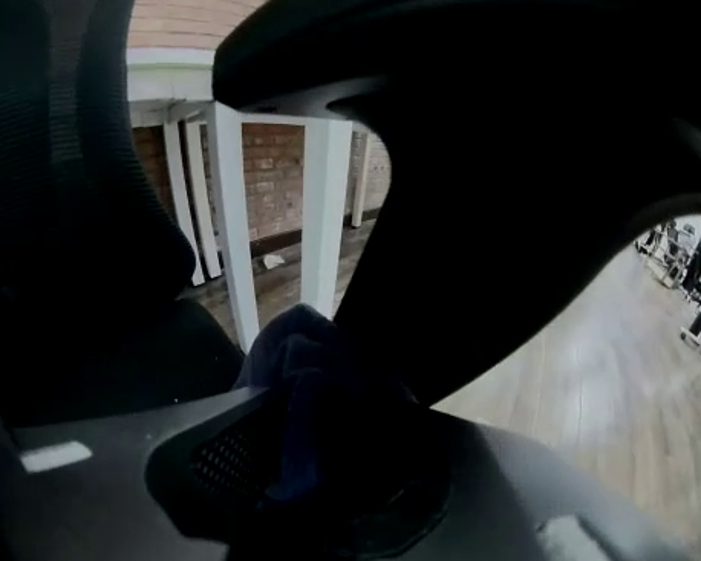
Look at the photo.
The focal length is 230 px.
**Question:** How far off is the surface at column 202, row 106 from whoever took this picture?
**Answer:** 291 mm

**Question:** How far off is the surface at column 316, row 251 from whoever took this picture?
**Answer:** 393 mm

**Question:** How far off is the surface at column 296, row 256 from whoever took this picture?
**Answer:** 1244 mm

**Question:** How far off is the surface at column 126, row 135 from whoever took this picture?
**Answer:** 93 mm

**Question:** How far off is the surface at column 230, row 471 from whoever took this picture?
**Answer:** 60 mm

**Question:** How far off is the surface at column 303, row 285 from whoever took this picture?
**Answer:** 452 mm

